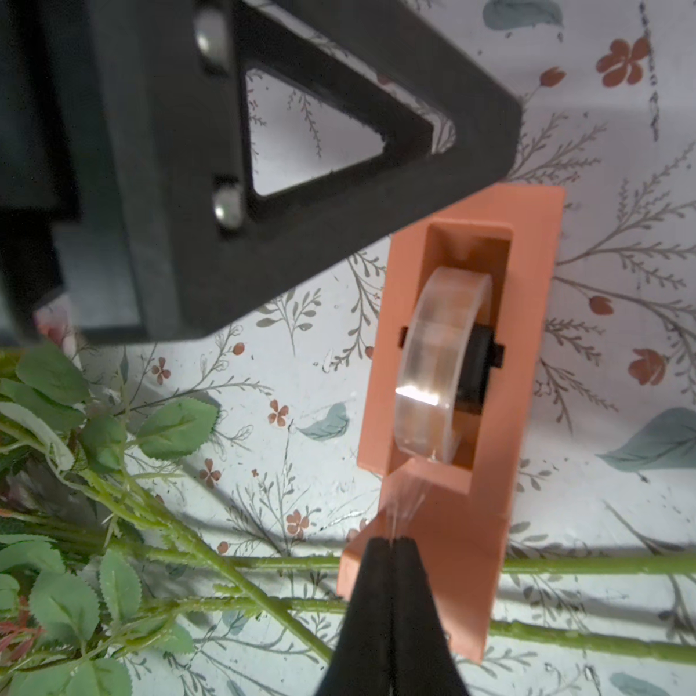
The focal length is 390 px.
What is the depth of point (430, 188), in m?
0.077
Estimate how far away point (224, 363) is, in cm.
20.6
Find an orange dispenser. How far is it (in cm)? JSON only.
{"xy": [527, 337], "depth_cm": 9.4}
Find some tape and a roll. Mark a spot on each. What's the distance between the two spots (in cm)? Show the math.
Tape: pixel (402, 500), depth ≈ 12.9 cm
Roll: pixel (437, 361), depth ≈ 9.3 cm
Offset across the image ≈ 4.6 cm
Depth offset = 12.9 - 9.3 = 3.6 cm
Total distance = √(offset across the image² + depth offset²) = √(4.6² + 3.6²) = 5.8 cm
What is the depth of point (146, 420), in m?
0.209
